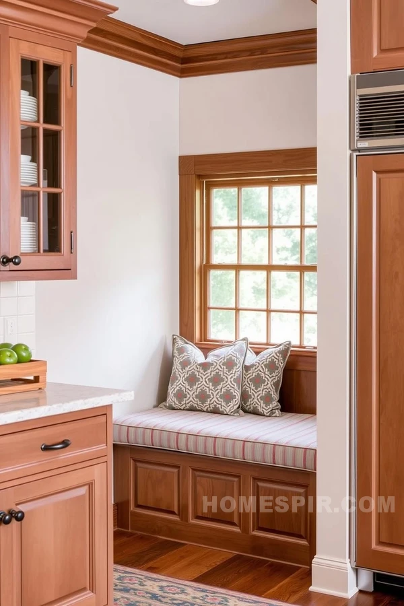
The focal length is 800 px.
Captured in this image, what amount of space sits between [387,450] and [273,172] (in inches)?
79.7

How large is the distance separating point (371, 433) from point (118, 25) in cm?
257

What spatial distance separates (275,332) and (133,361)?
2.90ft

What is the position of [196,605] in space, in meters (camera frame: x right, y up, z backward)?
(-0.02, -1.30, -3.42)

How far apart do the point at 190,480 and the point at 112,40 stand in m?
2.44

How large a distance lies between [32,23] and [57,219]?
77 cm

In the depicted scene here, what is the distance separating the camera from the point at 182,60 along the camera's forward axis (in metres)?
4.99

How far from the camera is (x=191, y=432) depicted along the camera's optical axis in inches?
166

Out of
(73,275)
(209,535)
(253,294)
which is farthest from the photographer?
(253,294)

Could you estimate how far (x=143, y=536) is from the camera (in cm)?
440

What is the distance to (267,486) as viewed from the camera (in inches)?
158

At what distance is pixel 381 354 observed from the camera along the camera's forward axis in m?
3.43

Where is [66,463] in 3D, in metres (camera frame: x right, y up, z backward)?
(-0.50, -0.59, -2.92)

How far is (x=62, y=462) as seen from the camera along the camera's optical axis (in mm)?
2908

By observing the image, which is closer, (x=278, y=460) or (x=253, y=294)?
(x=278, y=460)

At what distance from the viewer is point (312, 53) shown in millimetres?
4570

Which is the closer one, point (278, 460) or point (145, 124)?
point (278, 460)

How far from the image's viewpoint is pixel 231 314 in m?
5.07

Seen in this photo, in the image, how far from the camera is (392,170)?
11.1ft

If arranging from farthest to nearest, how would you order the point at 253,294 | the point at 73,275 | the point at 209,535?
the point at 253,294, the point at 209,535, the point at 73,275

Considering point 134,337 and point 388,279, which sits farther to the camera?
point 134,337

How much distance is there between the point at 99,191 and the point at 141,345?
98 cm

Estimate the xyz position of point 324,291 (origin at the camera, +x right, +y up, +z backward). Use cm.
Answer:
(55, 5, -356)
